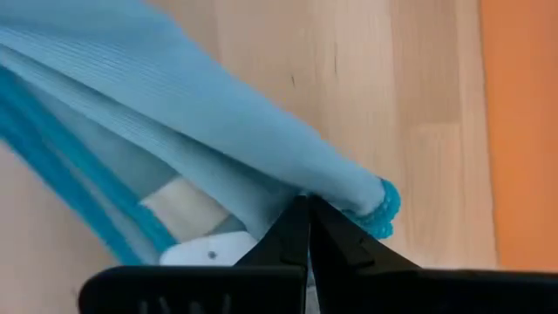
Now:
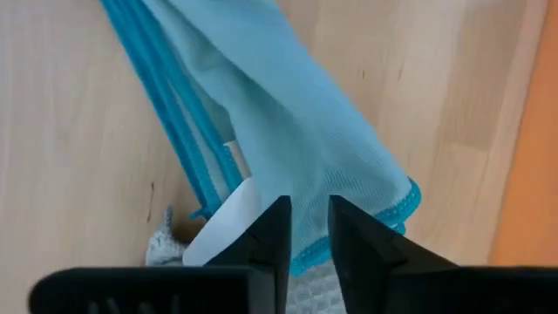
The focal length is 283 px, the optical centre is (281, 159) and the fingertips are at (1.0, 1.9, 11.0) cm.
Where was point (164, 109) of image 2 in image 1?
[57, 186]
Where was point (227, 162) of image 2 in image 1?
[150, 224]
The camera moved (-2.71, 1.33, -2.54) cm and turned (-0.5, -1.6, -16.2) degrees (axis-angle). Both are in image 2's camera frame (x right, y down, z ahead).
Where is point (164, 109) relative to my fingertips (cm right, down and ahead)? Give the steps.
Match in image 1: (57, 186)
Lens distortion: small
Without the rotation = (57, 186) rotated by (0.5, 1.6, 16.2) degrees = (71, 122)
Shift in x = 71 - 164 = -93 px
Pixels from centre = 71 - 281 = -210 px
Depth = (focal length * move right - pixels from centre * move ahead) / shift = (283 * (-2.71) - (-210) * (-2.54)) / (-93) = (-766.93 - 533.4) / (-93) = -1300.33 / (-93) = 14.0 cm
Right of the camera = (x - centre x) * depth / focal length = (164 - 281) * 14.0 / 283 = -5.8 cm
Down from the camera = (y - centre y) * depth / focal length = (109 - 159) * 14.0 / 283 = -2.5 cm
From the fingertips = (right, down, depth) - fingertips = (-5.8, -2.5, 14.0) - (1.0, 1.9, 11.0) = (-6.8, -4.4, 3.0) cm
Would closing now pinch that exact spot? no
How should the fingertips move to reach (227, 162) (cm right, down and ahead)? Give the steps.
Match in image 1: (150, 224)
Lens distortion: small
Without the rotation = (150, 224) rotated by (0.5, 1.6, 16.2) degrees = (147, 183)
Shift in x = 147 - 227 = -80 px
Pixels from centre = 147 - 281 = -134 px
Depth = (focal length * move right - pixels from centre * move ahead) / shift = (283 * (-2.71) - (-134) * (-2.54)) / (-80) = (-766.93 - 340.36) / (-80) = -1107.29 / (-80) = 13.8 cm
Right of the camera = (x - centre x) * depth / focal length = (227 - 281) * 13.8 / 283 = -2.6 cm
Down from the camera = (y - centre y) * depth / focal length = (162 - 159) * 13.8 / 283 = 0.1 cm
From the fingertips = (right, down, depth) - fingertips = (-2.6, 0.1, 13.8) - (1.0, 1.9, 11.0) = (-3.6, -1.8, 2.8) cm
Would closing now pinch that exact spot? no
